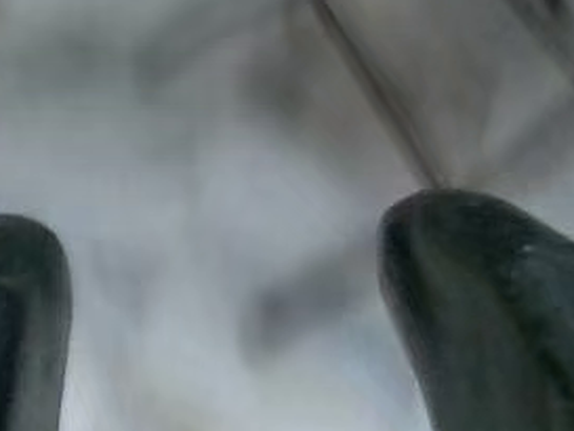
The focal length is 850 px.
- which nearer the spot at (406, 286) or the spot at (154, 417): spot at (406, 286)
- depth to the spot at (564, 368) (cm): 6.9
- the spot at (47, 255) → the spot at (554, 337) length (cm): 4.9
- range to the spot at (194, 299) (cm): 91.4
